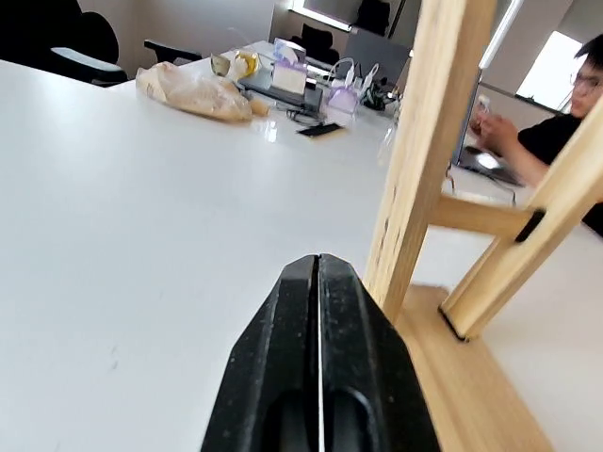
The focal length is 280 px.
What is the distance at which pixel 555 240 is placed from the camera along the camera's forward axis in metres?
0.203

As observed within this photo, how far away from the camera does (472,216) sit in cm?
20.0

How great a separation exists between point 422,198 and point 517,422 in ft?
0.639

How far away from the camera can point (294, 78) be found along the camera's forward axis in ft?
2.762

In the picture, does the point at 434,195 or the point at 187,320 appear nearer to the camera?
the point at 434,195

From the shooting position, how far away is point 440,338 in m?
0.261

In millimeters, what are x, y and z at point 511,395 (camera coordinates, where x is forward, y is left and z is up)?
(235, -164, -125)

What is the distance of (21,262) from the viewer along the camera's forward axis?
218mm

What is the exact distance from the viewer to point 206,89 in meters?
0.553

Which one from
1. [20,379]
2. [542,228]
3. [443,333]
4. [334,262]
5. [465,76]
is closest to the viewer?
[334,262]

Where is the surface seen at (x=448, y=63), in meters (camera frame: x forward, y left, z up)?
(0.125, -0.060, 0.079)

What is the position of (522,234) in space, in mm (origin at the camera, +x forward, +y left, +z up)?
(216, -159, 7)

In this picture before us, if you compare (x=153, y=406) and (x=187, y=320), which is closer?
(x=153, y=406)

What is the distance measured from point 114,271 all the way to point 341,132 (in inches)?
26.56

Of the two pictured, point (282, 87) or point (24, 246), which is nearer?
point (24, 246)

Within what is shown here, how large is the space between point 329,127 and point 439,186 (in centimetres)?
65.8

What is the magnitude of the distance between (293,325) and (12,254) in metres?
0.276

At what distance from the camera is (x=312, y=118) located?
76.9 cm

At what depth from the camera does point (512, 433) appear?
0.680 feet

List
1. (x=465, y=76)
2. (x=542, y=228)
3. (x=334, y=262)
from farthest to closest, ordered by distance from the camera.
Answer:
1. (x=542, y=228)
2. (x=465, y=76)
3. (x=334, y=262)

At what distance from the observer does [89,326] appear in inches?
7.82

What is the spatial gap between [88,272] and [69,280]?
1.3cm

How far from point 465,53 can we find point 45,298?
0.294 metres
